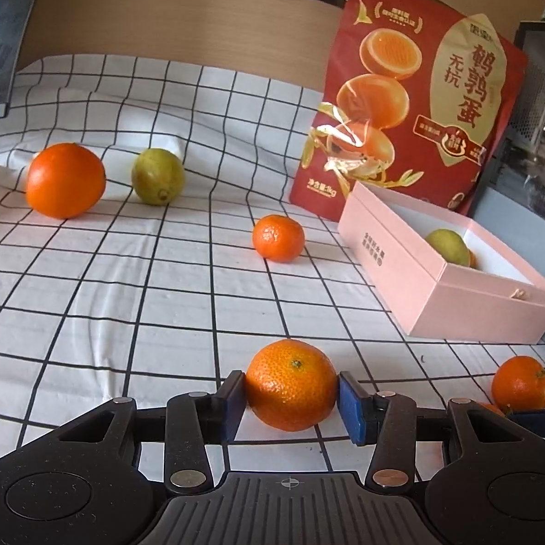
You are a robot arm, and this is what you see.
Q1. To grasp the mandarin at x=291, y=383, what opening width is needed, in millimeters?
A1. about 38 millimeters

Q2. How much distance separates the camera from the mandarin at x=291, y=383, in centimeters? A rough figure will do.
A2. about 13 centimeters

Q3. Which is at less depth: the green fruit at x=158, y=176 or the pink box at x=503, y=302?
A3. the pink box

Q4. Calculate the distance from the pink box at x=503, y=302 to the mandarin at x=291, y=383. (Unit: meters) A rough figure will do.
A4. about 0.23 meters

